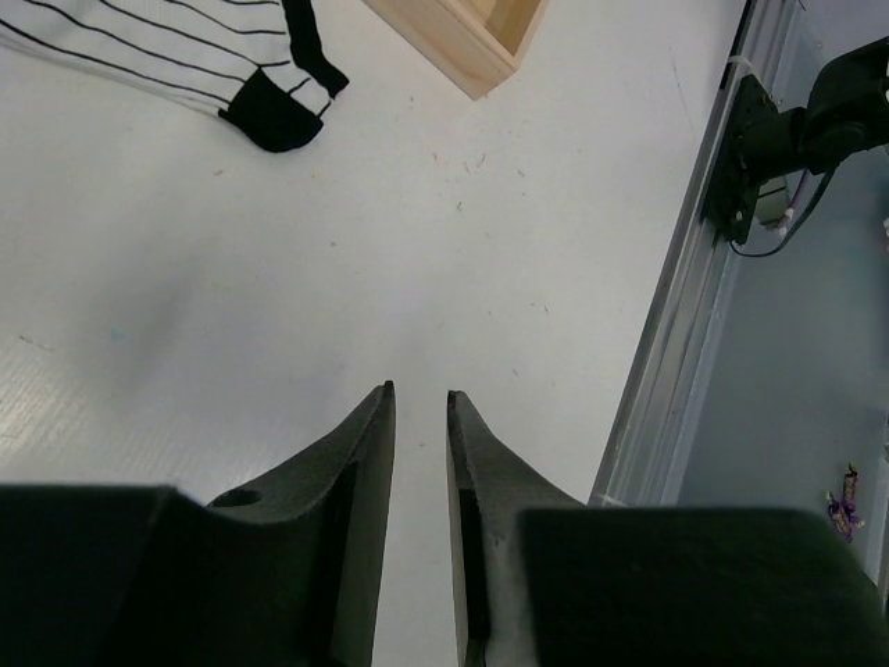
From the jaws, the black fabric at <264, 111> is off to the left as seen in the photo.
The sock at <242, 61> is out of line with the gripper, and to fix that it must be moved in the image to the right.
